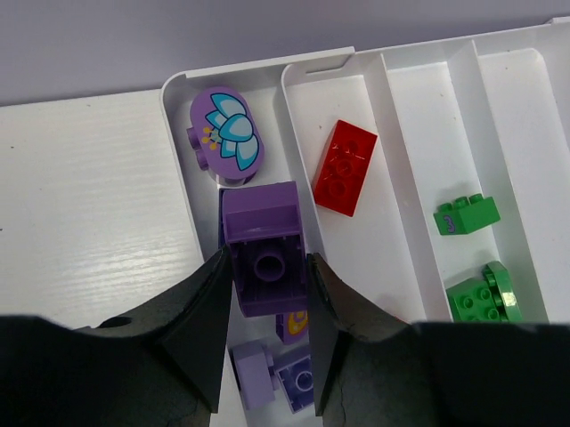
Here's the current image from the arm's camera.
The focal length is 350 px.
Suppose an object were set at the exact midpoint of the green brick located at (466,215) and the purple lego located at (262,215). Would it show up left of the green brick located at (466,215) in the image? Return JSON. -> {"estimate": "yes"}
Cropping steadily from the left border, which object starts losing pixels first: the green brick located at (466,215) or the purple brick located at (294,371)? Return JSON. -> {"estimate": "the purple brick"}
To touch the purple lego located at (262,215), would the camera have to travel farther than the purple brick located at (294,371) is from it? Return JSON. -> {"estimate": "no"}
